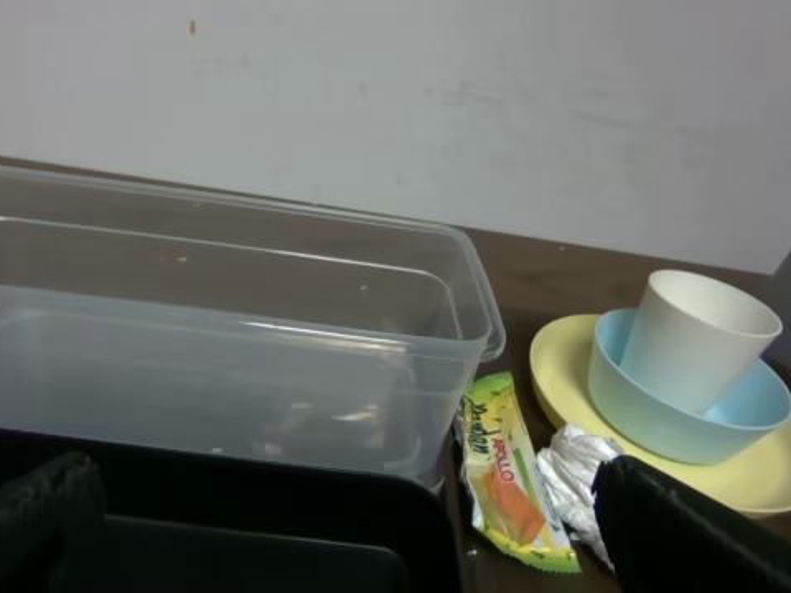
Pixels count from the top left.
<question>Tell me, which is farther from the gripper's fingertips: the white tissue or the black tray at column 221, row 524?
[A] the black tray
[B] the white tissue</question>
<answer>[B] the white tissue</answer>
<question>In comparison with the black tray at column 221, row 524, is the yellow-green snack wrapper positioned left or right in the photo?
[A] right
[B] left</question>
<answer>[A] right</answer>
